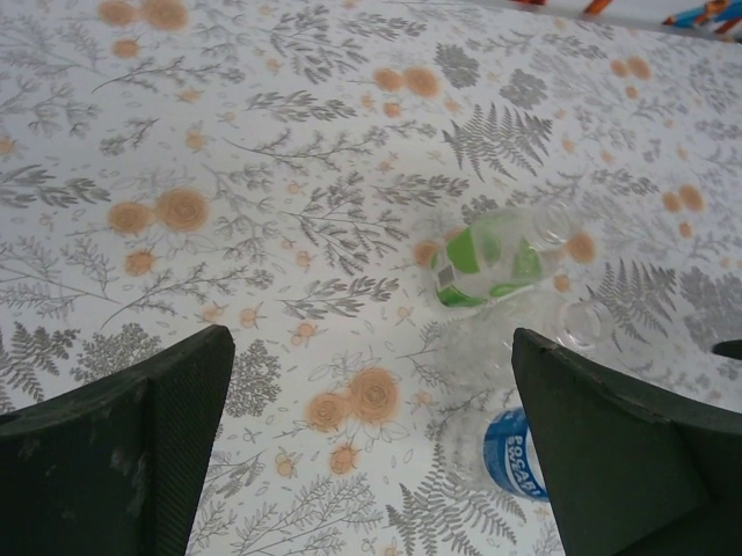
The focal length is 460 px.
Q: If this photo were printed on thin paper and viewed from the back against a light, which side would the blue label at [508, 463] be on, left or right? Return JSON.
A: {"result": "left"}
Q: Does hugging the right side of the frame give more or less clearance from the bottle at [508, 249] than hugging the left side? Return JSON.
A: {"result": "less"}
